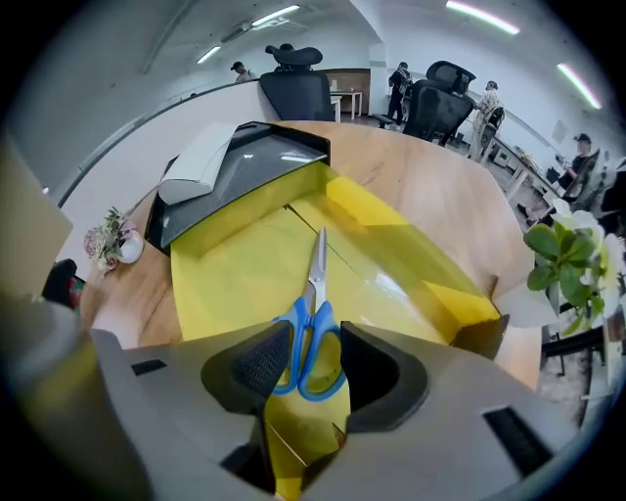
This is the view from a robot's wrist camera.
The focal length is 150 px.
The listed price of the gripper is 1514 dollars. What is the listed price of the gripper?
The listed price of the gripper is 1514 dollars.

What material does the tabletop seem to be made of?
Wood or wood-look laminate

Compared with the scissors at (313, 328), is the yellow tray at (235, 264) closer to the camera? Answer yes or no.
no

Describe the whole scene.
A wide-angle view shows a gripper at a wood-toned table, with blue-handled scissors between its jaws over a yellow tray. A dark tray with a pale object resting on it sits behind, and flowers and green leaves are at the sides. In the background is a bright office-like room with black chairs, desks and several people.

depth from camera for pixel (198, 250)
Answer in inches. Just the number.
5.6

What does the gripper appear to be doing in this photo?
Handling a pair of scissors

